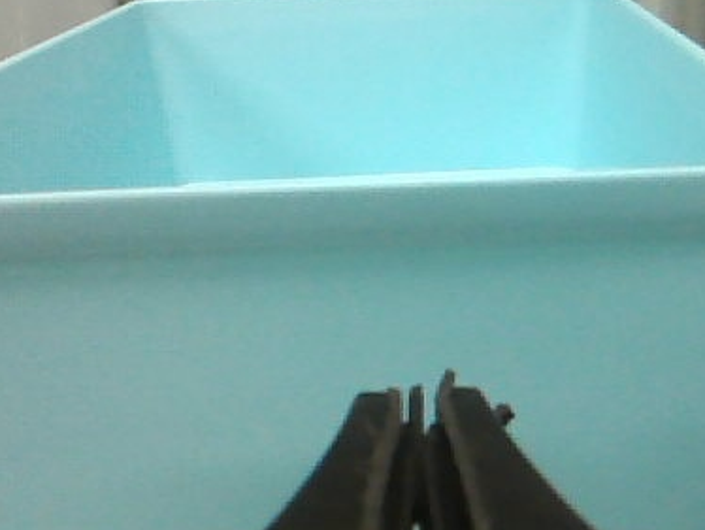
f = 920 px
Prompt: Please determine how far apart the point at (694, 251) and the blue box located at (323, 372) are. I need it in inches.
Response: about 3.2 inches

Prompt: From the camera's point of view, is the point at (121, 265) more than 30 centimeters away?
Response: no

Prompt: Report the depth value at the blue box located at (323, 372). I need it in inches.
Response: about 8.0 inches

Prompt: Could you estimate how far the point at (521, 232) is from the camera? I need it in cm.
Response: about 18.3 centimeters

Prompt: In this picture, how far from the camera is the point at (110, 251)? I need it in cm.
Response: about 19.4 centimeters

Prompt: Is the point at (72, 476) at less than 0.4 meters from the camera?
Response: yes

